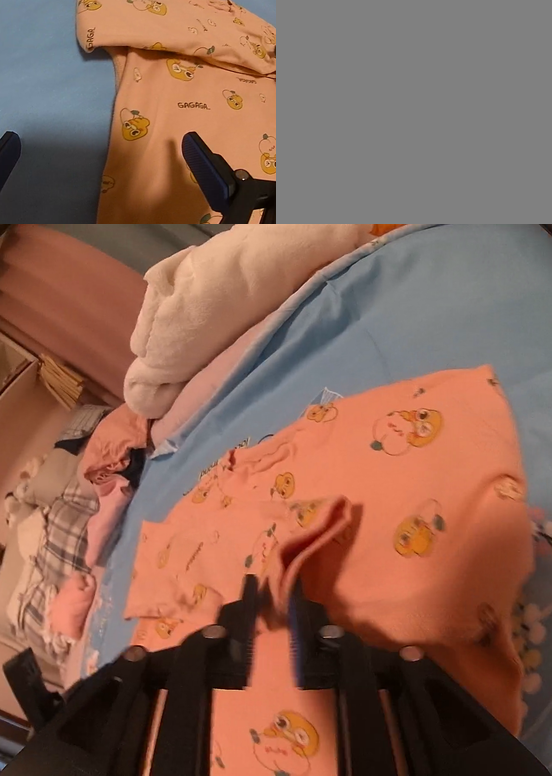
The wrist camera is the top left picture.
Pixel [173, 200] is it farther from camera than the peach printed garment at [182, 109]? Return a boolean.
False
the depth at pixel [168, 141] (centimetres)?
Approximately 14 cm.
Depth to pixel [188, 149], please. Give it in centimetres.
It's 11 cm away.
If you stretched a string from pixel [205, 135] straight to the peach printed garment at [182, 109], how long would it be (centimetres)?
About 3 cm.
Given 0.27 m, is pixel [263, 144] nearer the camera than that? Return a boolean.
True
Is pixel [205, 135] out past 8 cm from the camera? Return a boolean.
True
